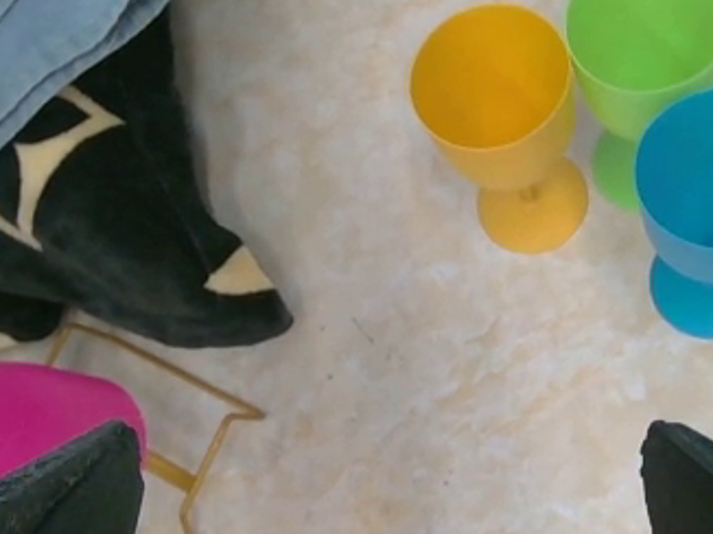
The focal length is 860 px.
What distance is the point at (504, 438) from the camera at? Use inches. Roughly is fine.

21 in

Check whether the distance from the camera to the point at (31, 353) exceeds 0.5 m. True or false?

true

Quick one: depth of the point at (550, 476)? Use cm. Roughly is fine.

52 cm

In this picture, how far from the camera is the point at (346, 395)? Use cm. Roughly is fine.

58 cm

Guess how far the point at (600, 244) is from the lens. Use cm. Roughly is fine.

56 cm

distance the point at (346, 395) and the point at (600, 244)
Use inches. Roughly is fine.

8 in

